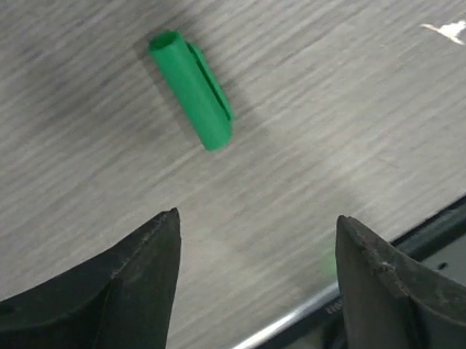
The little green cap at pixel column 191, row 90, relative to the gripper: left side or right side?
Left
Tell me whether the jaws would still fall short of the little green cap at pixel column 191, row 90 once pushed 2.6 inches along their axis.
No
